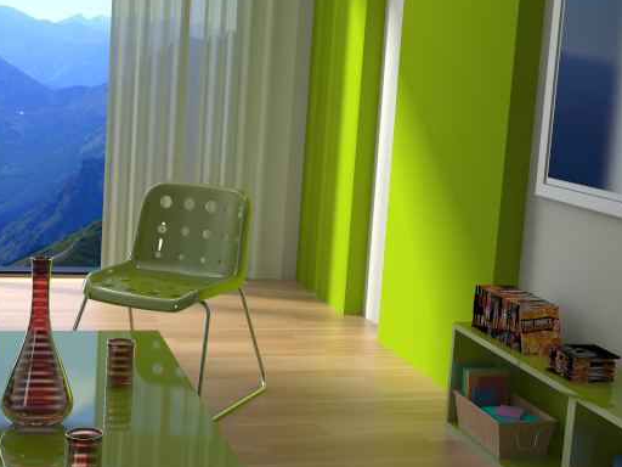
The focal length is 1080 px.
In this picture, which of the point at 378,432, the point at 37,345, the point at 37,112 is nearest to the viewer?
the point at 37,345

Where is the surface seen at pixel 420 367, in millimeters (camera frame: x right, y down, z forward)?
(461, 563, 4524)

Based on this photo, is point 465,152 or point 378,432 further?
point 465,152

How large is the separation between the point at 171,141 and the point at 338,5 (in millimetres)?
1158

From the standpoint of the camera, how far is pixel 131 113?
5807 millimetres

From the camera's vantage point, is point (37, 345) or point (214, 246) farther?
point (214, 246)

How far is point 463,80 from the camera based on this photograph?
4183mm

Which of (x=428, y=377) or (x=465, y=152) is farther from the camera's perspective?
(x=428, y=377)

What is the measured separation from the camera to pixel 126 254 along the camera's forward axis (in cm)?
592

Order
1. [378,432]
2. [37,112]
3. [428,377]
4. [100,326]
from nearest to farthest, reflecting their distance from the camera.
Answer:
1. [378,432]
2. [428,377]
3. [100,326]
4. [37,112]

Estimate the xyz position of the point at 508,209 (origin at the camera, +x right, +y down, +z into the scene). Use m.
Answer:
(0.71, -0.09, 3.88)

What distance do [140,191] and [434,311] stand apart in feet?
6.99

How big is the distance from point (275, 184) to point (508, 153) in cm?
241

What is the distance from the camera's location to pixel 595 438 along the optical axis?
10.00ft

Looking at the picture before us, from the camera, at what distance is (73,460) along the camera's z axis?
84.5 inches

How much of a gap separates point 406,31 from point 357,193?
0.97m

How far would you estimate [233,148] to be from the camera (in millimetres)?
6001

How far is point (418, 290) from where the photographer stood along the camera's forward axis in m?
4.57

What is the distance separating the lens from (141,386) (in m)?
2.91

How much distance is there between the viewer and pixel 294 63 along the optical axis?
5961 millimetres

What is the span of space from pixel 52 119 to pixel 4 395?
964 centimetres

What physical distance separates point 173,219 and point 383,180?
1452 mm

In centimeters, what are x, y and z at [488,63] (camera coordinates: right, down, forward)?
(66, -63, 398)
